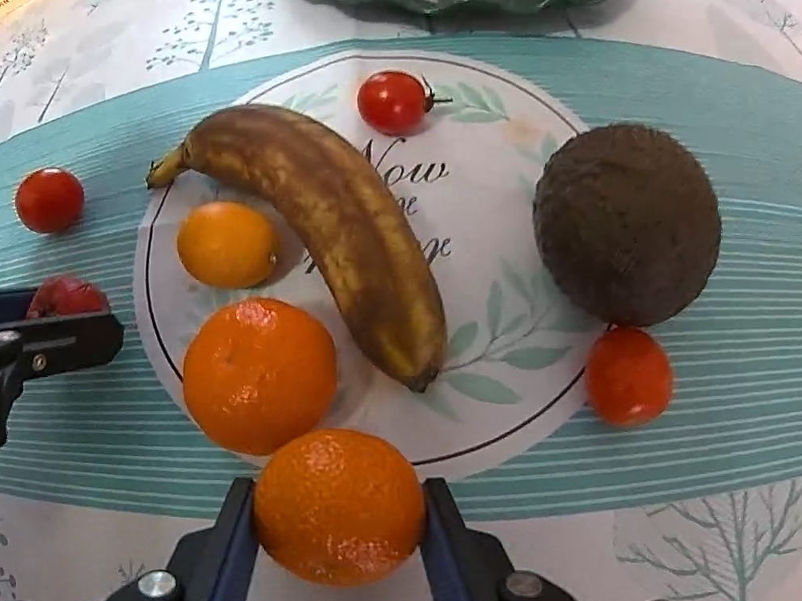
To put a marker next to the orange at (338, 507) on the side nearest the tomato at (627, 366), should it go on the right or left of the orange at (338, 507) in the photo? Right.
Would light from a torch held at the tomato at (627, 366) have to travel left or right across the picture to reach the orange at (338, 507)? Left.
